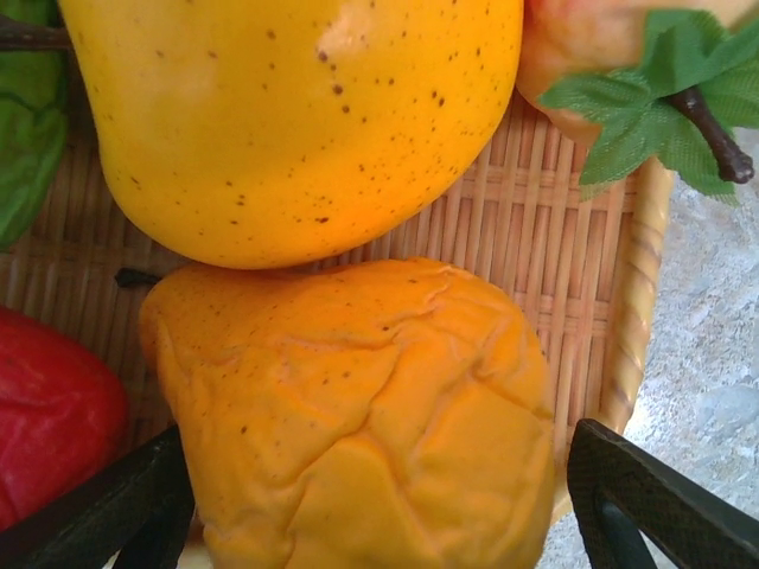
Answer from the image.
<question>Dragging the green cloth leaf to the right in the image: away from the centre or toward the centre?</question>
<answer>Away from the centre</answer>
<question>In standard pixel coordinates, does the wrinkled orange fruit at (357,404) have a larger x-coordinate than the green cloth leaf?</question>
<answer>No</answer>
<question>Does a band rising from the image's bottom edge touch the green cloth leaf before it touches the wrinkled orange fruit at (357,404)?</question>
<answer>No</answer>
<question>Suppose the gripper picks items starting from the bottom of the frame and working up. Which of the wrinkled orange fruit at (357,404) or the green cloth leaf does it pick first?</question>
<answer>The wrinkled orange fruit</answer>
